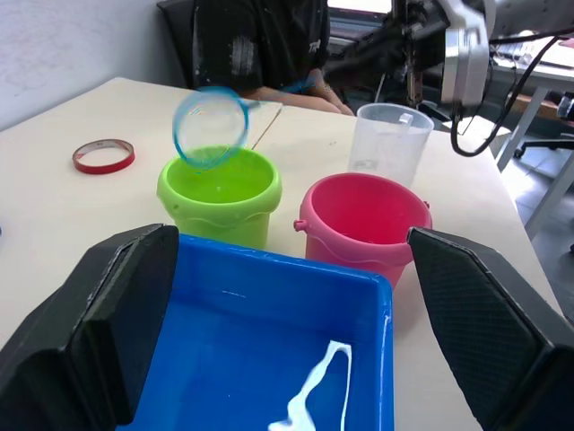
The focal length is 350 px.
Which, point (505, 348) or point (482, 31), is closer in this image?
point (505, 348)

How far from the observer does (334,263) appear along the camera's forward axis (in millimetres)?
290

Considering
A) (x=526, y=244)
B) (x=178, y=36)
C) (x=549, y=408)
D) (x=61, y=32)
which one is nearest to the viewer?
(x=549, y=408)

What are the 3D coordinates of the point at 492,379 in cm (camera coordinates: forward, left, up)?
(6.3, -3.9, -3.0)

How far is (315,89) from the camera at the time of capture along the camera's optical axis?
0.97m

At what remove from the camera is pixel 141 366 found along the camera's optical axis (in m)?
0.07

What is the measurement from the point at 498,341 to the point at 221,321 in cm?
25.9

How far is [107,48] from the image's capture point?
78.6cm

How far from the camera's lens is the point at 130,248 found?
0.07 m

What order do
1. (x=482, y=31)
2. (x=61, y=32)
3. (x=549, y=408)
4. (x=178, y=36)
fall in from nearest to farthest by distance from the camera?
(x=549, y=408), (x=482, y=31), (x=61, y=32), (x=178, y=36)

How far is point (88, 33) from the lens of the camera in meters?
0.74

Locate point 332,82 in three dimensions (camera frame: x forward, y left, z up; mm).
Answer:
(345, -49, 128)

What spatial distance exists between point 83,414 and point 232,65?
0.92m

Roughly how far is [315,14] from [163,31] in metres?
0.40

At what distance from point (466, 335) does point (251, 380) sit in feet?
0.73

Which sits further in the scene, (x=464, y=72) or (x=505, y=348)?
(x=464, y=72)

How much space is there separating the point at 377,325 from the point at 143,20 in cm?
93.3

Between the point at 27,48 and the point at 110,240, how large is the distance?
2.493ft

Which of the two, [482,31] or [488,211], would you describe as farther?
[488,211]

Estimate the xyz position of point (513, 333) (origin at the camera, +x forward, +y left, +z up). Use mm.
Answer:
(59, -39, -20)

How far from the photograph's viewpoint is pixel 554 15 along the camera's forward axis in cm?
30.7

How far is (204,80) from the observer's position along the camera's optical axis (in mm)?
896

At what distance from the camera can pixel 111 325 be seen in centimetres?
5.7
